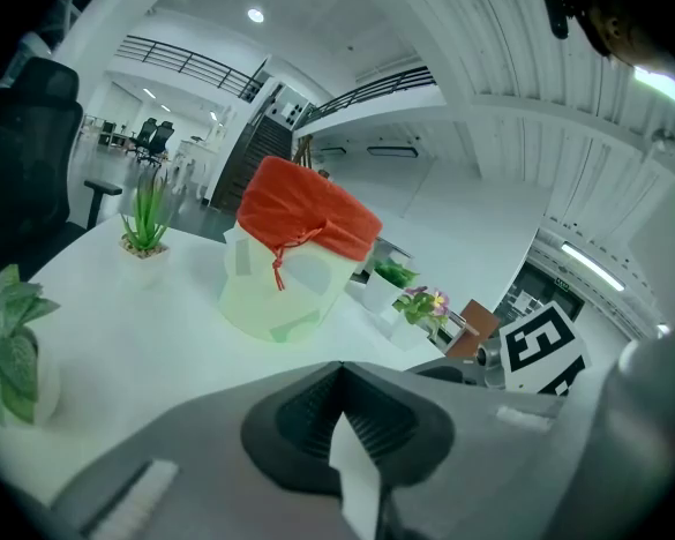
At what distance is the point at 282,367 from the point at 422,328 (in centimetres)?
28.9

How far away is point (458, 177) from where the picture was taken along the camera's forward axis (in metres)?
2.229

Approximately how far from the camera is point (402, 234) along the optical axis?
2774mm

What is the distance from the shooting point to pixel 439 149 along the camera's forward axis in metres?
2.273

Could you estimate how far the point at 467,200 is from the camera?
211.0cm

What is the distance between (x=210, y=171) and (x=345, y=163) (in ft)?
10.281

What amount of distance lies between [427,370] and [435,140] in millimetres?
3209

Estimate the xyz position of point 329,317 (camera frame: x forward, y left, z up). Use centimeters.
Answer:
(32.2, 1.5, -9.1)

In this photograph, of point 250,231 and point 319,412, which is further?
point 250,231

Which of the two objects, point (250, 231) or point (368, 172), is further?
point (368, 172)

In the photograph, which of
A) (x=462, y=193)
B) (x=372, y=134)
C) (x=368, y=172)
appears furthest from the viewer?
(x=368, y=172)

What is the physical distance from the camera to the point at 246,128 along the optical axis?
71.91 inches

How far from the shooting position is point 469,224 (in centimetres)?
207.4

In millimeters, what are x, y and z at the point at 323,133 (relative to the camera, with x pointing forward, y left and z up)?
(3308, 312, 3046)

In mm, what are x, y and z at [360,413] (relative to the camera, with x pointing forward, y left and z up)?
(81, -13, -82)

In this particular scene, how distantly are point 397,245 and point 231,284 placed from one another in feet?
9.448

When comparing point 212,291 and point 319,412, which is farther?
point 212,291

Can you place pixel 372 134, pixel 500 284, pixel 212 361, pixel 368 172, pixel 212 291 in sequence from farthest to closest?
1. pixel 368 172
2. pixel 372 134
3. pixel 500 284
4. pixel 212 291
5. pixel 212 361

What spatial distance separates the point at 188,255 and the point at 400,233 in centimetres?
291.7

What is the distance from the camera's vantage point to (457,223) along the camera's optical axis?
7.188 ft

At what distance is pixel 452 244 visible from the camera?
2.202 meters

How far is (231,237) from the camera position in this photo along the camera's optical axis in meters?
0.181

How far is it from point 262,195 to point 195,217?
89.60 inches
